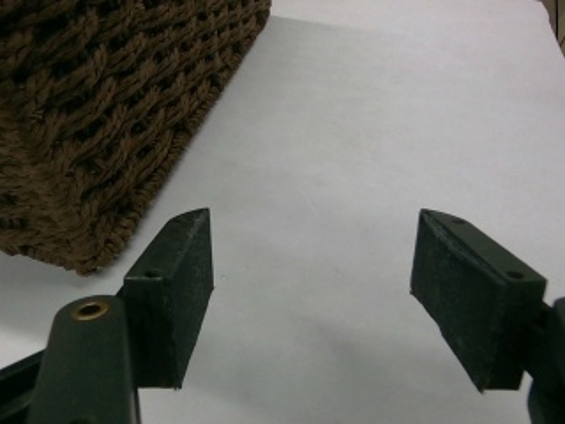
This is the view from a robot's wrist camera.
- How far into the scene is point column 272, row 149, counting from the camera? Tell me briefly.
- Somewhere near 195 millimeters.
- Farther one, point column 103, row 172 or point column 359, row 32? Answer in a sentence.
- The farther one is point column 359, row 32.
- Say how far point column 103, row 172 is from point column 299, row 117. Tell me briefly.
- About 118 millimeters, straight-line.
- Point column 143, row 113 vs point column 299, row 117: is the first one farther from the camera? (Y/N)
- N.
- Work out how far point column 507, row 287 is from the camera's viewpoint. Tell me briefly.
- 66 millimeters, roughly.
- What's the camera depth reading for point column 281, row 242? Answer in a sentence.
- The camera is 156 millimeters from point column 281, row 242.
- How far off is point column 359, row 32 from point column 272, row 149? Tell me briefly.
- Straight line: 156 millimeters.
